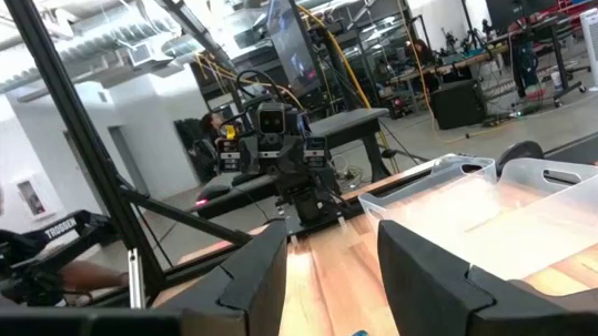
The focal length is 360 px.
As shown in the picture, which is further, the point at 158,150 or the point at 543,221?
the point at 158,150

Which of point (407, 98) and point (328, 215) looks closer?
point (328, 215)

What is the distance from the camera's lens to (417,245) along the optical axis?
0.087 m

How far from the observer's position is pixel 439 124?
14.881 ft

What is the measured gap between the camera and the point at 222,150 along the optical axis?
23.72 inches

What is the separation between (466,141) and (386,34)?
213.0cm

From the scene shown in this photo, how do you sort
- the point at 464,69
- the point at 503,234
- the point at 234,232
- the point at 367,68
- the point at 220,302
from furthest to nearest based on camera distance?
the point at 367,68, the point at 464,69, the point at 234,232, the point at 503,234, the point at 220,302

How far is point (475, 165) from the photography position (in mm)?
602

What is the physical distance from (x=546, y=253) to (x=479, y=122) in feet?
13.868

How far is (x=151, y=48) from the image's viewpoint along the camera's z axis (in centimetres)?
488.3

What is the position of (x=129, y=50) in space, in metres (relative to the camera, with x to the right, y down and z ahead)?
(-2.266, -1.572, 4.839)

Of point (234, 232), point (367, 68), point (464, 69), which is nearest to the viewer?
point (234, 232)

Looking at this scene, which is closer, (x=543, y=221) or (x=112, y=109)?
(x=543, y=221)

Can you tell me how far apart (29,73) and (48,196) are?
141.3 centimetres

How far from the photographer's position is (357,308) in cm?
45.7

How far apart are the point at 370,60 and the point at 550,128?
2.504 meters

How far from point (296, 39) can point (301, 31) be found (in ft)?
0.256

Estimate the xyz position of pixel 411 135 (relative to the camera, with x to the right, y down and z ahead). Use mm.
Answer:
(1470, -421, 4696)

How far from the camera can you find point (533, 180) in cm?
49.7

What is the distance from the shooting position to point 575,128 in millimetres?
2967

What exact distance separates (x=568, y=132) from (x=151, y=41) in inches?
191.31

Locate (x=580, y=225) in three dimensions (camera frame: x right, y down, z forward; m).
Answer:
(0.315, 0.064, 0.392)

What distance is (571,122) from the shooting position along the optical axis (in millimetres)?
3110
